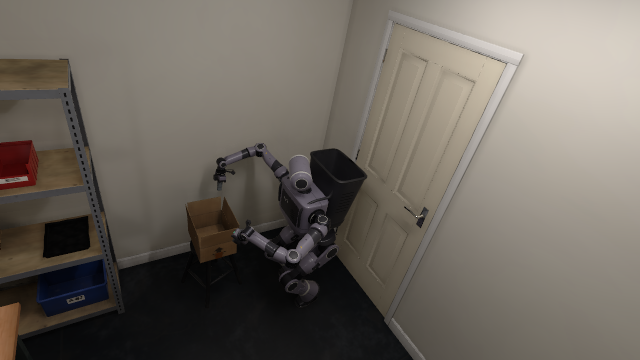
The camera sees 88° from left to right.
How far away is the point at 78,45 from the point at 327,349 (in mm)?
2355

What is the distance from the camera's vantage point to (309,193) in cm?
206.9

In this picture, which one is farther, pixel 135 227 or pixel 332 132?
pixel 332 132

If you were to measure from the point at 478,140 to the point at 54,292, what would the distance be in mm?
2794

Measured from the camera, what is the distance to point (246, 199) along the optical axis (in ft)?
9.324

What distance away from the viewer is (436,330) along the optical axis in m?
2.158

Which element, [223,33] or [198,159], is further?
[198,159]

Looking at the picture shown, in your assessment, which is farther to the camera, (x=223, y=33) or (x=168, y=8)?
(x=223, y=33)

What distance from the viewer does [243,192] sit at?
278.1 cm

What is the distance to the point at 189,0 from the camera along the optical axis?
71.38 inches

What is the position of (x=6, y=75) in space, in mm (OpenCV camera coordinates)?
(-1332, -444, 1407)

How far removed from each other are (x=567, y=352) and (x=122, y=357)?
2429mm

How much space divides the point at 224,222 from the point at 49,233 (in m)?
1.027

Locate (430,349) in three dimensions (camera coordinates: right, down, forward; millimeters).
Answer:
(745, 1143, 2233)

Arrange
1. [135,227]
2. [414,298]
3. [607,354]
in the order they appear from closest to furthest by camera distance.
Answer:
1. [607,354]
2. [414,298]
3. [135,227]

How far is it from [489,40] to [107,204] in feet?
8.097

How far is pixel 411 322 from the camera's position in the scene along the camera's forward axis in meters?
2.350

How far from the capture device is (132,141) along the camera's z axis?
6.820 ft

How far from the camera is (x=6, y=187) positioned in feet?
5.057

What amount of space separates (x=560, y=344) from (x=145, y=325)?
2.404 m

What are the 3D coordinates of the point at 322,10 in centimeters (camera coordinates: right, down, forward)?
(1.7, -114.6, 223.9)

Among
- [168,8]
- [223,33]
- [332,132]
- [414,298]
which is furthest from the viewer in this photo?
[332,132]

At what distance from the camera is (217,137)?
7.769ft
